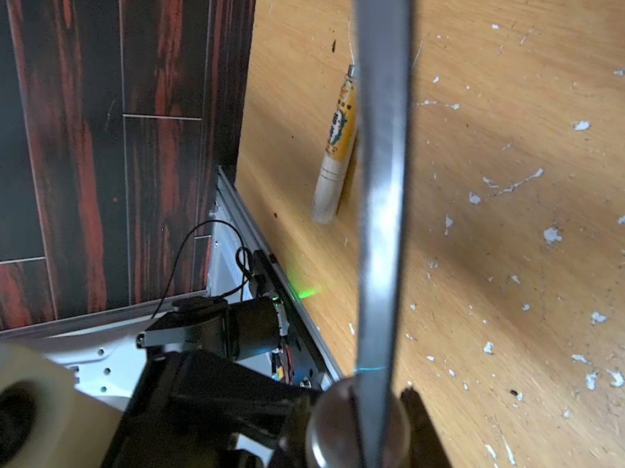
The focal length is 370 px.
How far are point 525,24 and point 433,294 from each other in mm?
164

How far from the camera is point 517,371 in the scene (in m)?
0.206

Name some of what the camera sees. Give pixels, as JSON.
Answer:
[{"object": "dark ferrule", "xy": [358, 425]}]

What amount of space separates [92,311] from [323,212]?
0.596 m

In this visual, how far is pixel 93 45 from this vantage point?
506 mm

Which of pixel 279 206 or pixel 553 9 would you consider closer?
pixel 553 9

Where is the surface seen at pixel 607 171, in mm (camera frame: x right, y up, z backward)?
(134, 27, -155)

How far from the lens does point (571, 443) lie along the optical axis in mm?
185

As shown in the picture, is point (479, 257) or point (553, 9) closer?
point (553, 9)

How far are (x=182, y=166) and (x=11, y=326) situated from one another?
38.0 centimetres

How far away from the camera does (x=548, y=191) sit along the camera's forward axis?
0.588ft

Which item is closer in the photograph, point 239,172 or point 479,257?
point 479,257

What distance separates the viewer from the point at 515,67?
0.611 ft

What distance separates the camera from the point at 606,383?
0.548 feet

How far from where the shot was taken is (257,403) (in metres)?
0.155

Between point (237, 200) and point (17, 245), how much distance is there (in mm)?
338

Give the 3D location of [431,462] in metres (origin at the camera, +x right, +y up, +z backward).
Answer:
(0.023, -0.041, -0.073)

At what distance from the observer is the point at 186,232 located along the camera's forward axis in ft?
2.411
